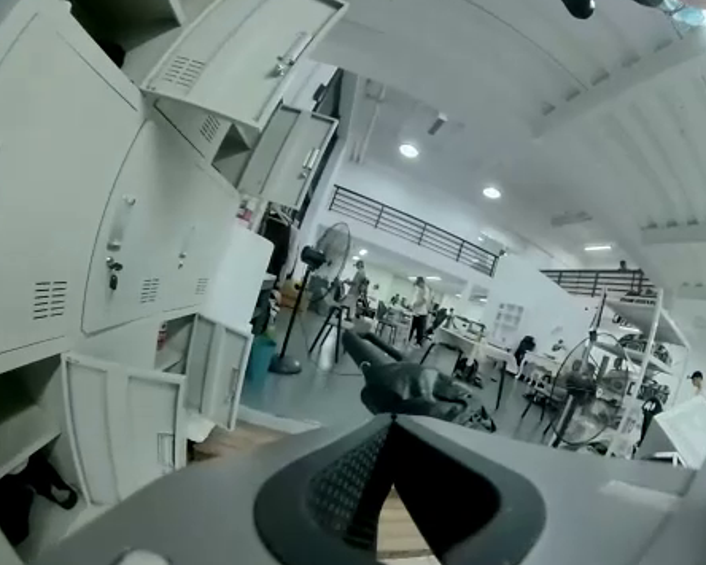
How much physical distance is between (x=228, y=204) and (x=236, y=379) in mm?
637

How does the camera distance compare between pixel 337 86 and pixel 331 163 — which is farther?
pixel 331 163

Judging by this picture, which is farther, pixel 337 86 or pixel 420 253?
pixel 420 253

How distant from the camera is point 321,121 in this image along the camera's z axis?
0.90 m

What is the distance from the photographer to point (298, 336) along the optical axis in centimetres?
316.5

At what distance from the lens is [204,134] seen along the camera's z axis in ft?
1.77

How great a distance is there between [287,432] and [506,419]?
2.49 m

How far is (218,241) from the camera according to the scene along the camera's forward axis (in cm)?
85.3

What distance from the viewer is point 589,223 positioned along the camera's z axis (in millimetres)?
4118

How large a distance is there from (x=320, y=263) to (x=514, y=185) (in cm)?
524.8

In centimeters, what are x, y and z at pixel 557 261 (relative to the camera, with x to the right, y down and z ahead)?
(582.1, -73.0, 545.6)

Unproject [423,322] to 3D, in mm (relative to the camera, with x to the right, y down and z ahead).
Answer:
(1460, 820, 4757)

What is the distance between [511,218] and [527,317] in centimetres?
272.3

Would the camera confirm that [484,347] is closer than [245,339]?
No

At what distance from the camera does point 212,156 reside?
61.8cm

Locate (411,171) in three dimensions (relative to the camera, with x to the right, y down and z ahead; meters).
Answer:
(1.485, -3.017, 6.058)

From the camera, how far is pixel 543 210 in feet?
15.92

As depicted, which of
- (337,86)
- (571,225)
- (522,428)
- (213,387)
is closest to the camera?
(213,387)

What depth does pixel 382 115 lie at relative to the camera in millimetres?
4740

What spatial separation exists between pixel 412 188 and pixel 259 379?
5.90 metres

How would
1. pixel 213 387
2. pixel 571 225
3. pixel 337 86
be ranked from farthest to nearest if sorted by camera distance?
1. pixel 571 225
2. pixel 337 86
3. pixel 213 387

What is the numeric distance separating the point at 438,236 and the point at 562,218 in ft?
10.65

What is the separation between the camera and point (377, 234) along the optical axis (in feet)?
19.81
